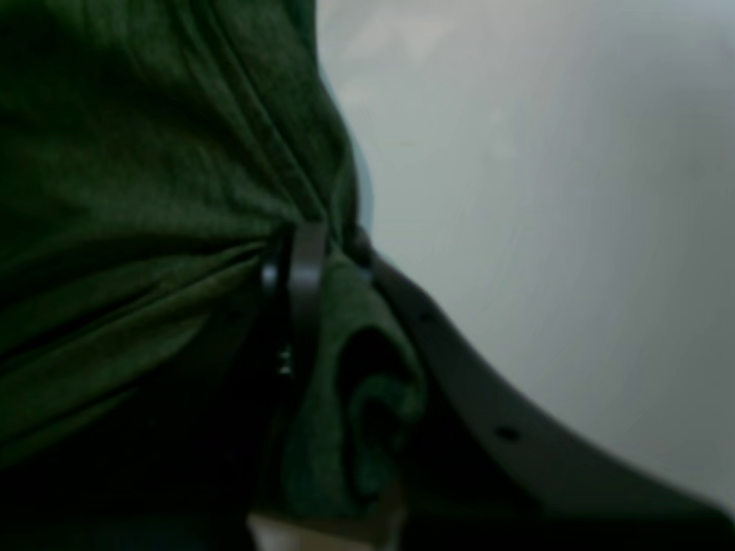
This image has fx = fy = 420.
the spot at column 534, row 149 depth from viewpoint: 0.11 m
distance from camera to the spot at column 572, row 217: 0.11 m
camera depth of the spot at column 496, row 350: 0.12 m
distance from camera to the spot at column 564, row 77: 0.11 m
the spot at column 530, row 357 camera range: 0.12 m
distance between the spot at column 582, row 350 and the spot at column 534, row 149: 0.05 m
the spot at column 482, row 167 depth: 0.12 m
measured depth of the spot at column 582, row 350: 0.11 m
